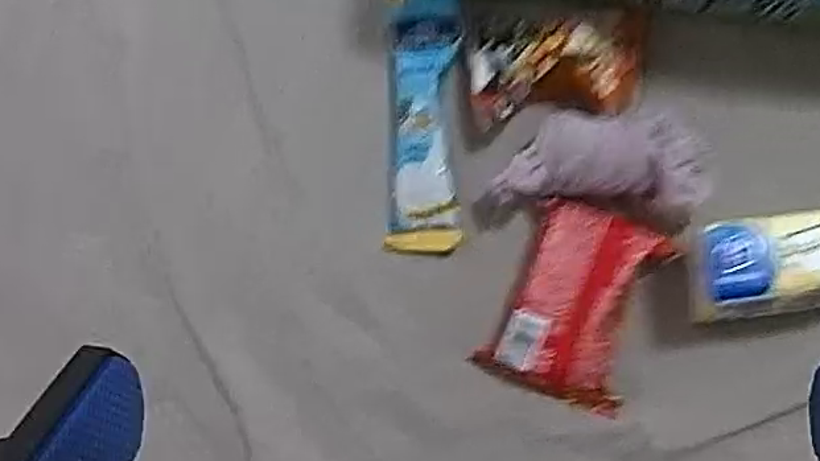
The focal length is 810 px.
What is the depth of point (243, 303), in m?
0.339
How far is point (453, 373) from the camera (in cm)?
32.6
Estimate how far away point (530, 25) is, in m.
0.369
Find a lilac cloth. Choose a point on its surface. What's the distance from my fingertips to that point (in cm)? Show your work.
Where the fingertips would meet: pixel (469, 323), depth ≈ 13.1 cm
Lilac cloth: pixel (641, 153), depth ≈ 33.8 cm
Forward = object depth − fingertip depth = 33.8 − 13.1 = 20.7 cm
Right of the fingertips ≈ 7.2 cm
Down from the fingertips ≈ -1.7 cm
Total distance = √(forward² + right² + down²) = √(20.7² + 7.2² + (-1.7)²) = 22.0 cm
